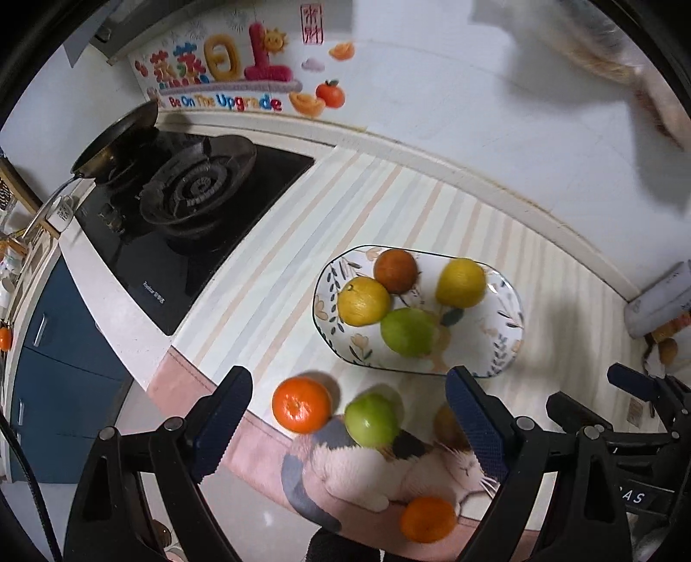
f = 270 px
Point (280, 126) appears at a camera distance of 48.9 centimeters.
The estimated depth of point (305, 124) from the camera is 46.0 centimeters.
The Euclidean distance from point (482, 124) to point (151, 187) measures 59.9 centimeters.
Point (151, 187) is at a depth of 38.7 centimeters.
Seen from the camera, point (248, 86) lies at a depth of 42.3 centimeters.
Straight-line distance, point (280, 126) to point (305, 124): 7.3 centimeters.
